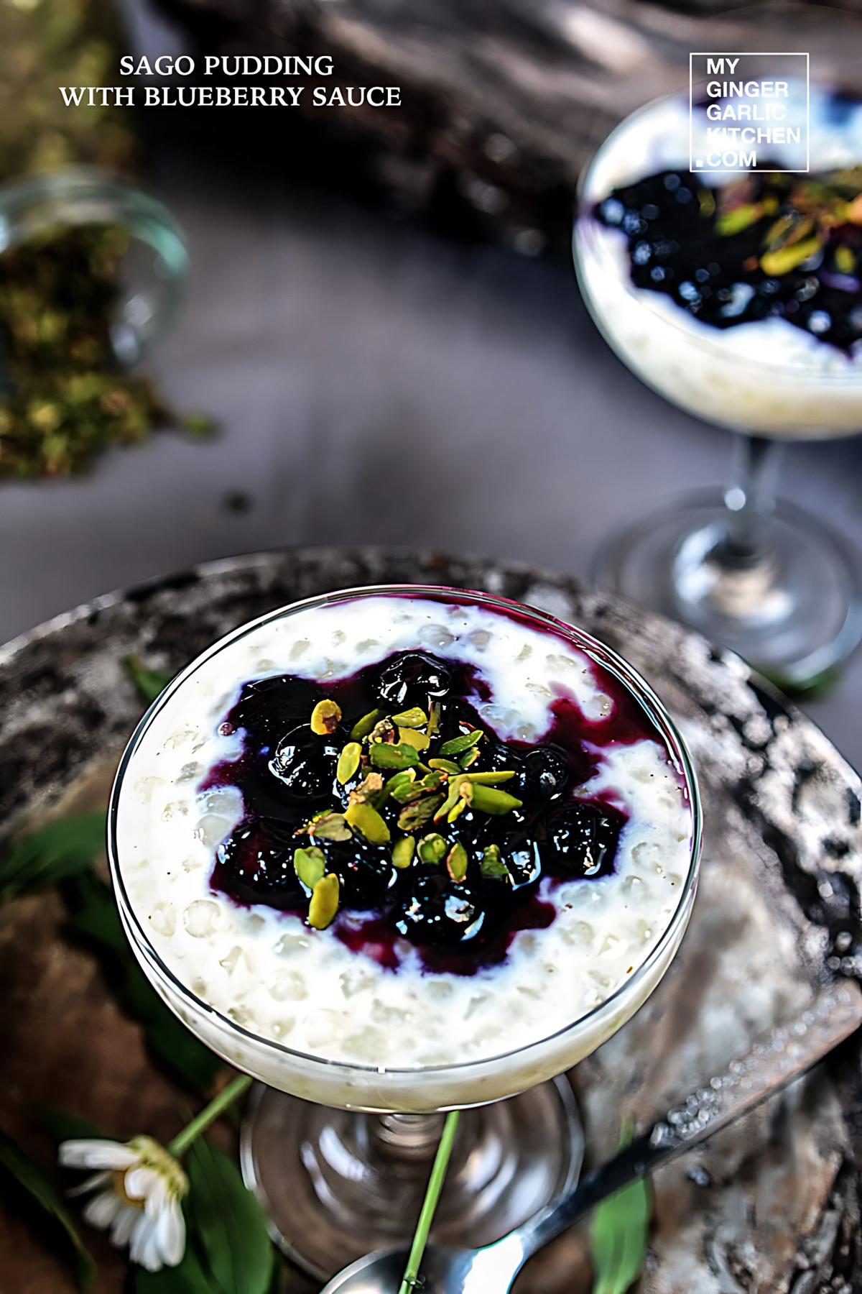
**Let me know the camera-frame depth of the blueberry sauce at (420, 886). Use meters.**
Maybe 0.300m.

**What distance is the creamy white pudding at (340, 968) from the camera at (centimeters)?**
It's 29.5cm away.

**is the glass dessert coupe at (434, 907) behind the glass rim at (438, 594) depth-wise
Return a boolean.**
False

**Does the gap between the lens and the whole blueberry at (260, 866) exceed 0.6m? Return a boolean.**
False

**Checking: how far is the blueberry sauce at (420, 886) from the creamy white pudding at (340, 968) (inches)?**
Straight line: 0.7in.

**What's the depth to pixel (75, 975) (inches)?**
It's 15.0in away.

